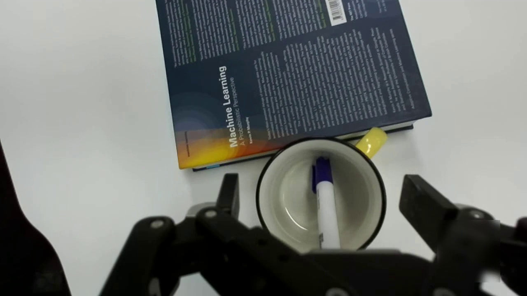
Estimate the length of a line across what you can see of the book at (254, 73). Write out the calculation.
Physical size: about 23.7 cm
Opposite edges: (167, 86), (413, 52)
Size in the image = sqrt((413 - 167)^2 + (86 - 52)^2) = 248 px
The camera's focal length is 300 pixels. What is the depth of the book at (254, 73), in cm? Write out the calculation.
Distance = focal length * physical size / size in the image = 300 * 23.7 / 248 = 28.7 cm
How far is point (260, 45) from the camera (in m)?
0.299
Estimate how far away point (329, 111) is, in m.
0.278
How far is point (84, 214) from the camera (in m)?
0.354
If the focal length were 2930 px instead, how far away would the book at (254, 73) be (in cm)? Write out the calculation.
Distance = focal length * physical size / size in the image = 2930 * 23.7 / 248 = 280.0 cm
